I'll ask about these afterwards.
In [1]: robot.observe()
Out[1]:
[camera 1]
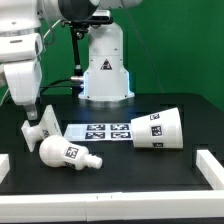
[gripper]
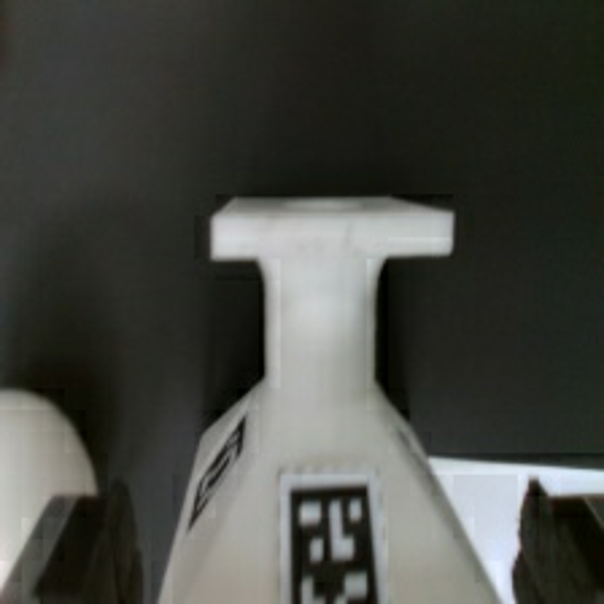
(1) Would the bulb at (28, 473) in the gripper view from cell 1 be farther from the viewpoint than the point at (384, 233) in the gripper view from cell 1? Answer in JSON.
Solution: {"result": true}
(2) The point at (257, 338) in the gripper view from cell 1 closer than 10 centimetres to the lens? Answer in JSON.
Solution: {"result": false}
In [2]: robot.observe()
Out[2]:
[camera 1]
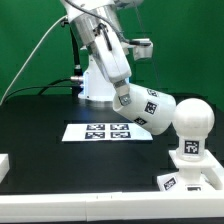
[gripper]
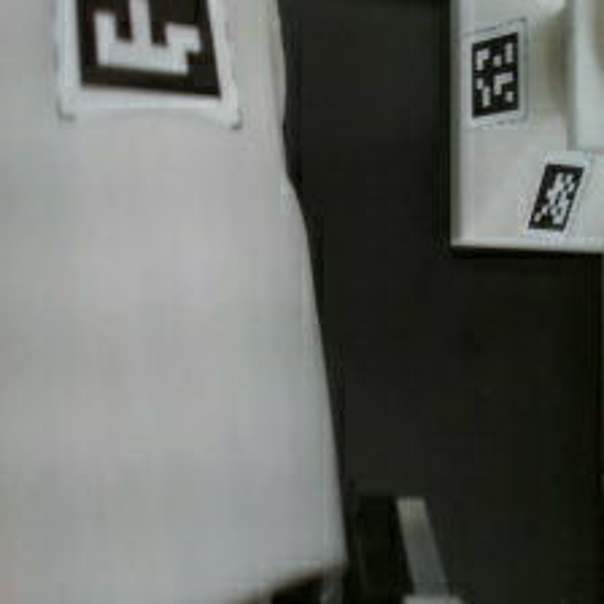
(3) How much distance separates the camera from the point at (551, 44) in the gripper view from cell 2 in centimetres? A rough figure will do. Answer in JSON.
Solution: {"result_cm": 19}
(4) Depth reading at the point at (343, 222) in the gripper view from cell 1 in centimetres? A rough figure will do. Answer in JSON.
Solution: {"result_cm": 10}
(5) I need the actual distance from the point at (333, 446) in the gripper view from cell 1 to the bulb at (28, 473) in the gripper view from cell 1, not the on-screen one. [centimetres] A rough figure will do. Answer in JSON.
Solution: {"result_cm": 9}
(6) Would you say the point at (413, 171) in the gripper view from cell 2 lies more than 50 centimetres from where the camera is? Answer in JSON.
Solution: {"result": false}
